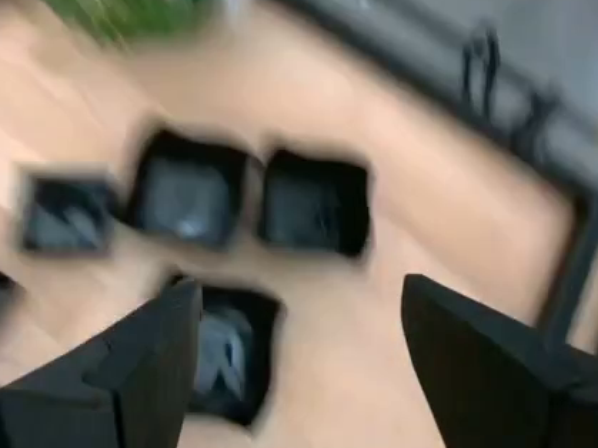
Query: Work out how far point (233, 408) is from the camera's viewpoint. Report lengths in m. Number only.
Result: 0.310
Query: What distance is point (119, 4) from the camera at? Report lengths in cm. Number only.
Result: 33.5
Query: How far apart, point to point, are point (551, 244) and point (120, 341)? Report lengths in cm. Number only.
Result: 45.4
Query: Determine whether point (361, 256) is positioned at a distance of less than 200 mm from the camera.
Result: no
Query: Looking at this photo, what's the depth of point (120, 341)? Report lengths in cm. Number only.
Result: 7.0
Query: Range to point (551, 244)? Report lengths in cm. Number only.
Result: 44.4
